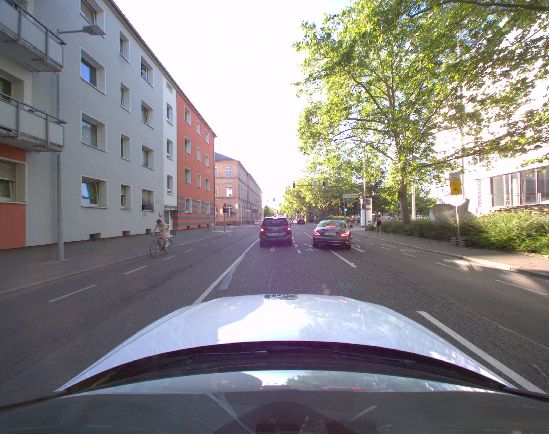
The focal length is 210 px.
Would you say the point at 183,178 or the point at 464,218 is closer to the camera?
the point at 464,218

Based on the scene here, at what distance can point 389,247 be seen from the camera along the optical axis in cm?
1059

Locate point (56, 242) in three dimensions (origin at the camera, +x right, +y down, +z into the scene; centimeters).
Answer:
(-839, 101, 777)

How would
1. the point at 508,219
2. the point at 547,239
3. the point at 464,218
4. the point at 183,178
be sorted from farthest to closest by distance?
the point at 183,178
the point at 464,218
the point at 508,219
the point at 547,239

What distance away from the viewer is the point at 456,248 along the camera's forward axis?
931cm

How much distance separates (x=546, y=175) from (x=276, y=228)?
98.5ft

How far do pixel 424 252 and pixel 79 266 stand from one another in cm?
1341

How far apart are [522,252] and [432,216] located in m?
5.49

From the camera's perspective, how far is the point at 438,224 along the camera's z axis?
11316 millimetres

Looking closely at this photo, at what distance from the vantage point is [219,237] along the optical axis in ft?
60.5

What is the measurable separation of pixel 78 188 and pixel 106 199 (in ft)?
4.89

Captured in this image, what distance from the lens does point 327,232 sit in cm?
946

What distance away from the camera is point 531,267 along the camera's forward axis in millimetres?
5835

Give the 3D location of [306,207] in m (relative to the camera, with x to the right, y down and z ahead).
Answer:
(9.38, -2.79, 69.33)

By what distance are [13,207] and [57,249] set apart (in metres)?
2.13

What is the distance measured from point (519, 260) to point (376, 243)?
5.95 metres

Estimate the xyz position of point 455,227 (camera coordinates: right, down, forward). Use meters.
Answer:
(8.93, 0.58, 10.36)

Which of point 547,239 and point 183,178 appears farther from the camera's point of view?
point 183,178

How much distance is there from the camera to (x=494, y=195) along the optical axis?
2131cm

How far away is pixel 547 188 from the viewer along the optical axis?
1989cm

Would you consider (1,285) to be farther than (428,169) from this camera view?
No

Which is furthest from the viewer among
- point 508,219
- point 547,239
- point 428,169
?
point 428,169

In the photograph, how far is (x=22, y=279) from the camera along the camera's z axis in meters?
5.56
